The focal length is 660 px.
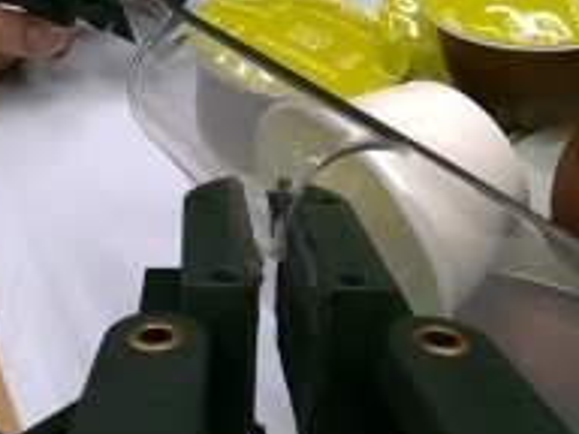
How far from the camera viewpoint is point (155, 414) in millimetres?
59

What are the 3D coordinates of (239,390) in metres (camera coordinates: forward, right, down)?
(0.081, -0.006, 0.021)

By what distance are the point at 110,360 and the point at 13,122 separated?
0.931ft

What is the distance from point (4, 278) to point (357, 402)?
18.6cm

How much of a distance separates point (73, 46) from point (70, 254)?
184 mm

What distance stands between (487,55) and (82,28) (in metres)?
0.322

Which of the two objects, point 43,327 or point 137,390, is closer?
point 137,390

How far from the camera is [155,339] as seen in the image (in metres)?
0.073

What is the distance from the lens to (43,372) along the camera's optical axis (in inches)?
7.68

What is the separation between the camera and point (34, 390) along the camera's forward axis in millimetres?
190

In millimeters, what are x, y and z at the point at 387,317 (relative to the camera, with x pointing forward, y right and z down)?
(79, 11, 12)

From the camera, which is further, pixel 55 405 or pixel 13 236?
pixel 13 236

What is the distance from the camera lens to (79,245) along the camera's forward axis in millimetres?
238

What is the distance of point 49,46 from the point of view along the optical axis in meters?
0.312

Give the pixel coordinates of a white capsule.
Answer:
[426,173]

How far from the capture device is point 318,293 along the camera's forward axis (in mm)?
81

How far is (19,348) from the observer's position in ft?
0.669

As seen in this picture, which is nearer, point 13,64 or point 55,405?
point 55,405
